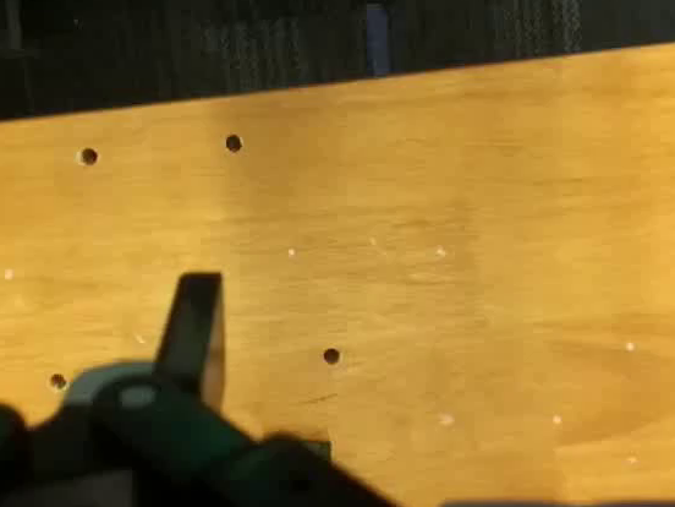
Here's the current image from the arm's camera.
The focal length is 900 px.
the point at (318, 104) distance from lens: 0.480 m
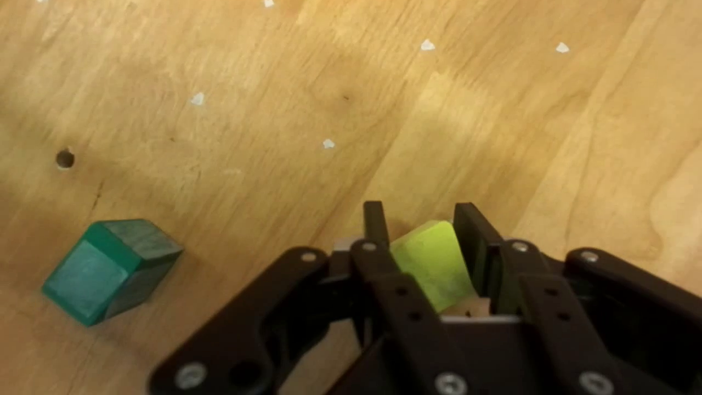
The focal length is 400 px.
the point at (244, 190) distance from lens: 0.208 m
